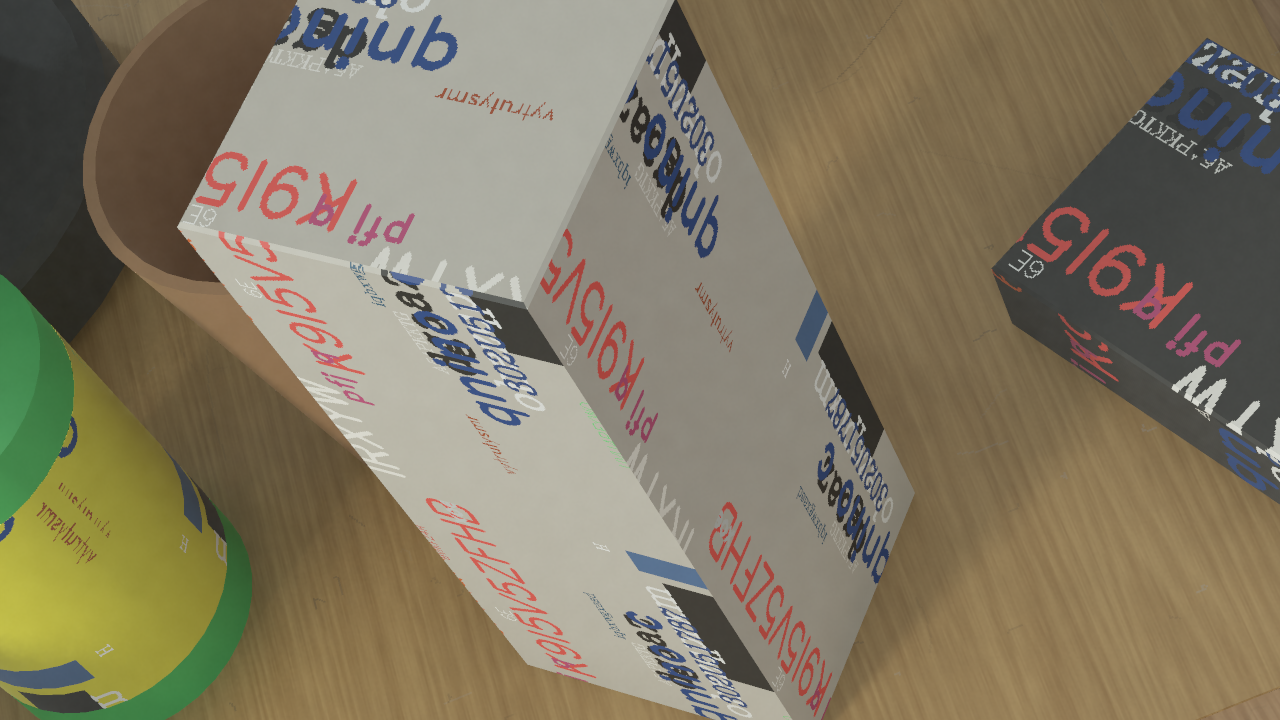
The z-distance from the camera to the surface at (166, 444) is 0.751 m.
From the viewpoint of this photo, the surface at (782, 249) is 0.586 m away.
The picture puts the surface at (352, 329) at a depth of 0.541 m.
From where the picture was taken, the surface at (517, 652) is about 0.691 m away.
